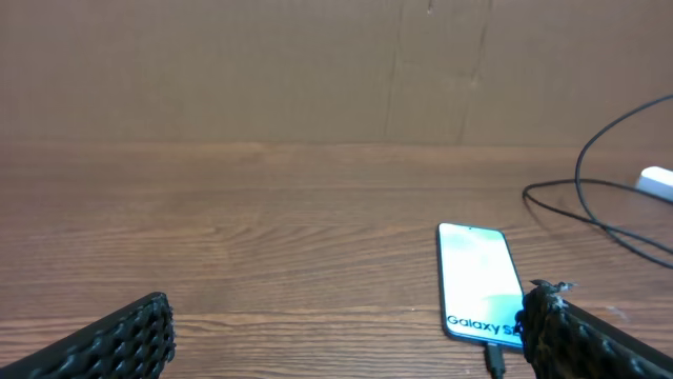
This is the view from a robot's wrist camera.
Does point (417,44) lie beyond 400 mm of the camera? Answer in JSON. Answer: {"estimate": true}
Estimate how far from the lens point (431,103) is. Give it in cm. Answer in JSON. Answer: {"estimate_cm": 60.8}
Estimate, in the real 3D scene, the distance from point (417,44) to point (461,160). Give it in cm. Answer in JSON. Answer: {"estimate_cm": 20.6}
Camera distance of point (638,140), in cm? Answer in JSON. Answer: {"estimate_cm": 67.8}
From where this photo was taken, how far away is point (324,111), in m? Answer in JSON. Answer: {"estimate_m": 0.599}
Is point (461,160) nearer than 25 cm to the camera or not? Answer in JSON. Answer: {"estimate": false}
